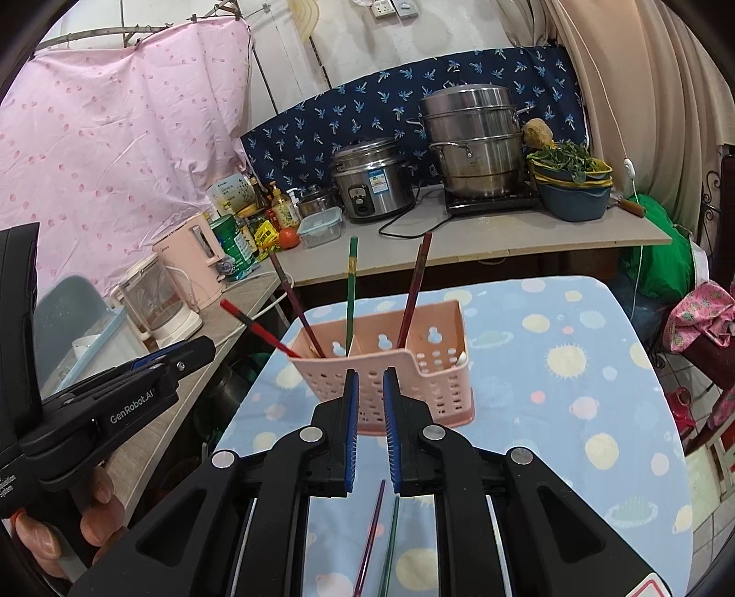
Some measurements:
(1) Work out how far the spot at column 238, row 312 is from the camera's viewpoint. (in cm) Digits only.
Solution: 24.5
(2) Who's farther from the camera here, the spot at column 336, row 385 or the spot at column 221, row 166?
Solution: spot at column 221, row 166
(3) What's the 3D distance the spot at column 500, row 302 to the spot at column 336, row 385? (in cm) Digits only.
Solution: 33.5
